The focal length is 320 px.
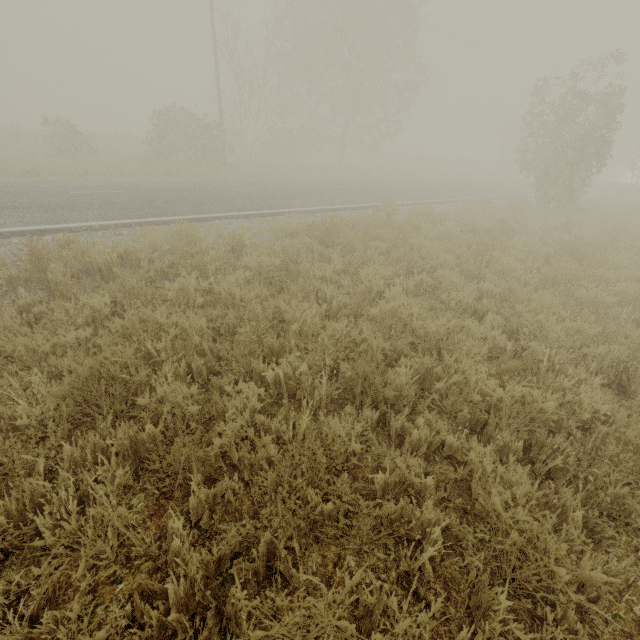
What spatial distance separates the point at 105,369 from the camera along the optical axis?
109 inches

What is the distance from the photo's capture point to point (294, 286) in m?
4.87

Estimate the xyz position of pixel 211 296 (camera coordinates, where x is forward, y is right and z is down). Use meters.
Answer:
(4.69, -1.59, -0.34)

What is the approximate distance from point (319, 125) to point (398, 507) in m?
34.0

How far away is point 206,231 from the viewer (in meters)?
8.31

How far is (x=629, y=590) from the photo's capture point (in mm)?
2172

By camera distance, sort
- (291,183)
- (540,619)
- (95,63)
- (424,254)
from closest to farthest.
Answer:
(540,619)
(424,254)
(291,183)
(95,63)

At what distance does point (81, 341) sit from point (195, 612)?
3.17m

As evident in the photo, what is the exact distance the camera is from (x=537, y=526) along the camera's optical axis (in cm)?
189

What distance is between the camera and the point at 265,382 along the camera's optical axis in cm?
360

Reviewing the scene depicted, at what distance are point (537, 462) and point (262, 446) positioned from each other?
2492mm

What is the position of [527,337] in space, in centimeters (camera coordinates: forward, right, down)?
(442, 286, 24)

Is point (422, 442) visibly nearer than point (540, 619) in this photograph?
No

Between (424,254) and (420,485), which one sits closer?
(420,485)

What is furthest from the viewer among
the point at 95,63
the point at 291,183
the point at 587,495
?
the point at 95,63

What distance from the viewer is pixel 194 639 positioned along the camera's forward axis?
180cm

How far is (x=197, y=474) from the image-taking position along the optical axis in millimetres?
2463

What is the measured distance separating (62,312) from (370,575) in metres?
4.26

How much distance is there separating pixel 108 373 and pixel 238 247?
4926 millimetres

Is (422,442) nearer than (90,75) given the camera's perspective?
Yes
